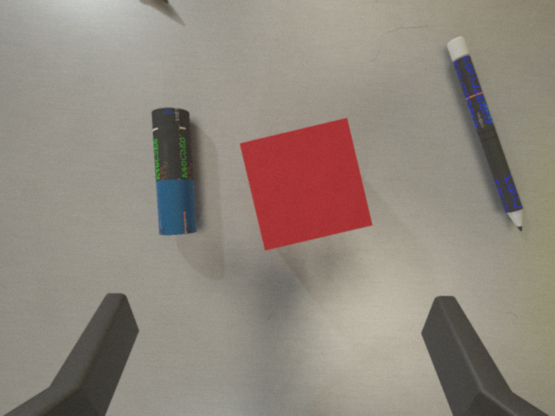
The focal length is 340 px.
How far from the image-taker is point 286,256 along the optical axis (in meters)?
0.208

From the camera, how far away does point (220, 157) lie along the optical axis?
0.684 feet

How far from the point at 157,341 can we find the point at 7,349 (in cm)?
9.2

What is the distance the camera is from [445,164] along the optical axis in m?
0.207

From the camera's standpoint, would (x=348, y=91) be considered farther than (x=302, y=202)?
Yes

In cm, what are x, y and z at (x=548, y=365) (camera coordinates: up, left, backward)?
(-9.5, -16.3, -20.7)

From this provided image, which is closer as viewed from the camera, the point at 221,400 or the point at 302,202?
the point at 302,202

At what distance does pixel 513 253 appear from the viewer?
0.678 feet

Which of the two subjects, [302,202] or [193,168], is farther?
[193,168]

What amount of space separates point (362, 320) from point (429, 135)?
0.389 ft

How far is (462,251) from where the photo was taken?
0.680 ft

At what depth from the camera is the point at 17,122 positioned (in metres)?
0.210

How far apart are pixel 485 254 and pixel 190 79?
0.207 meters

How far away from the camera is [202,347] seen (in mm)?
209

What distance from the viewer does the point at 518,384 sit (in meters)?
0.207

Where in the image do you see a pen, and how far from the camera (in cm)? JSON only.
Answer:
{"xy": [486, 129], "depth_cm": 19.8}

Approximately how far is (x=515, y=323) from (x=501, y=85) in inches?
5.64

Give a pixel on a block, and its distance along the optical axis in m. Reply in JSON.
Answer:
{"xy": [306, 184], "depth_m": 0.157}

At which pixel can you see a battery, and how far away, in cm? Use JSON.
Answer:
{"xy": [173, 171], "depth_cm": 18.8}

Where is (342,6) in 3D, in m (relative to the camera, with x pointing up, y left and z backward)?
(0.121, -0.039, -0.207)
